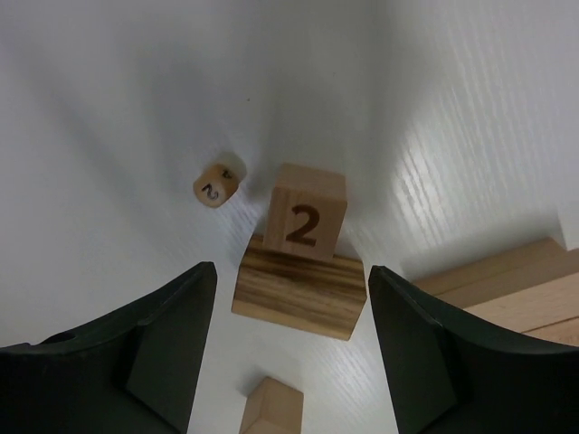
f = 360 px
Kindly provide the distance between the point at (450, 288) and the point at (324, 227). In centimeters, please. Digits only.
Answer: 7.6
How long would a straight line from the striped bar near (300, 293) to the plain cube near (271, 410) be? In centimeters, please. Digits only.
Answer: 10.2
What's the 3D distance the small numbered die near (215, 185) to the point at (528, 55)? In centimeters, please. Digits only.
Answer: 13.5
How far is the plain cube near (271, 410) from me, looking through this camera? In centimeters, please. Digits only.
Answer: 21.9
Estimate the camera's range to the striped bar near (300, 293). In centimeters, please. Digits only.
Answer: 16.3
